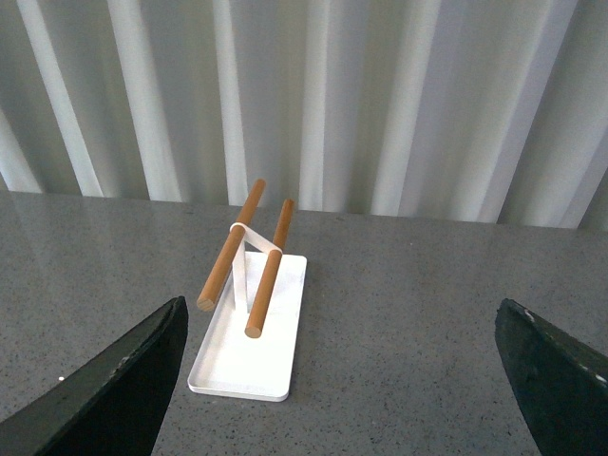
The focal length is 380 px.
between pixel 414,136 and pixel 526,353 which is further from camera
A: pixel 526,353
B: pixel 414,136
B
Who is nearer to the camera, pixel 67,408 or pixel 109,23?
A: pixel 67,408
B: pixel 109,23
A
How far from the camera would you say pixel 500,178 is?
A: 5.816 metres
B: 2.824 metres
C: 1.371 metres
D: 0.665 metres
D
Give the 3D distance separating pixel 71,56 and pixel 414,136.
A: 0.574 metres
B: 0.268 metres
A
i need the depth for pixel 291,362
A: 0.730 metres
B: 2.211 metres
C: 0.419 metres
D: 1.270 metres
C
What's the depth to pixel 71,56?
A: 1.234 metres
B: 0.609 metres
B
